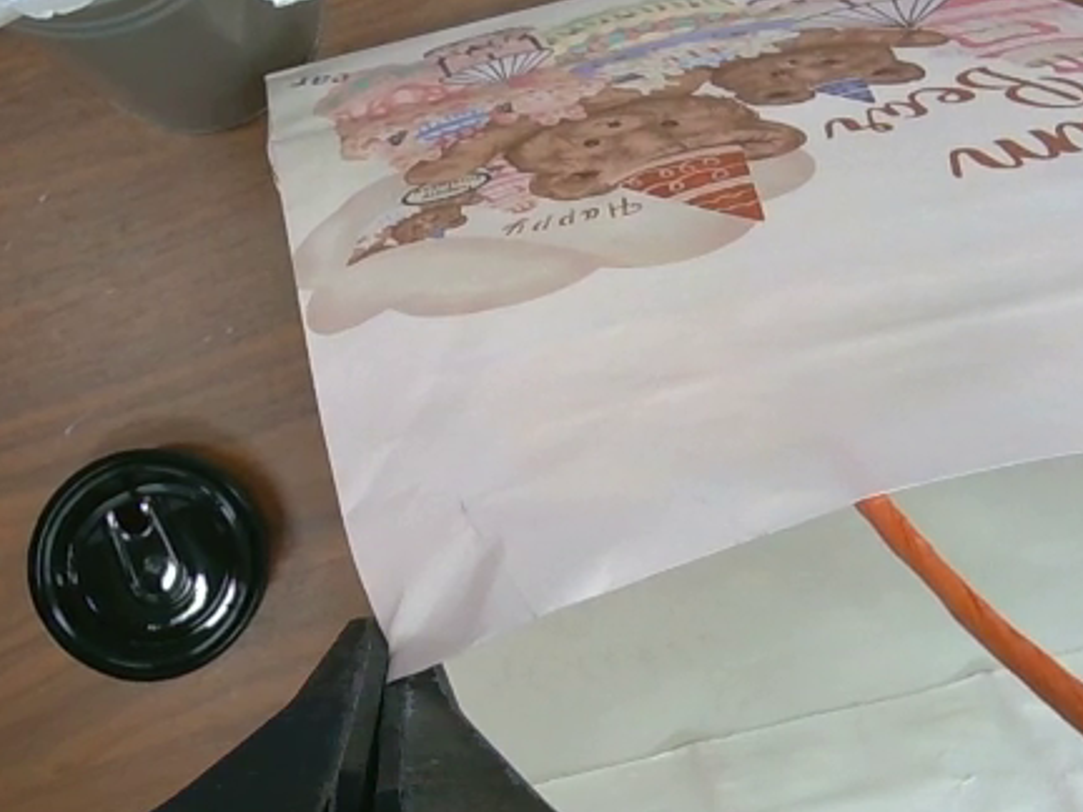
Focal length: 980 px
To grasp the black lid, the gripper must open about 8.9cm.
The camera sees the black lid at a depth of 39.1cm.
The range from the camera to the printed paper bag @ x=683, y=266 is 17.3cm.
